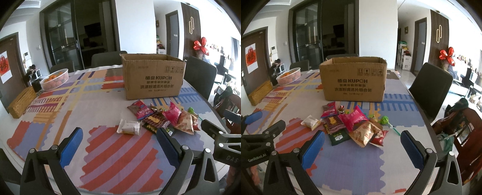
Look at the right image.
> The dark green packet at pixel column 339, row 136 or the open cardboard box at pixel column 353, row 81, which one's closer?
dark green packet
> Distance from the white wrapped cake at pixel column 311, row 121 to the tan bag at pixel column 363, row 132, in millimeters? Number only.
157
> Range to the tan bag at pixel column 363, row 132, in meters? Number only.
0.208
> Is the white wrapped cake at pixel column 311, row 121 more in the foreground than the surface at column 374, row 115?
yes
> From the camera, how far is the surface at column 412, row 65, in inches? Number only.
117.6
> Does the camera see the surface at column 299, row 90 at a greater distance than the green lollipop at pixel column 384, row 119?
yes
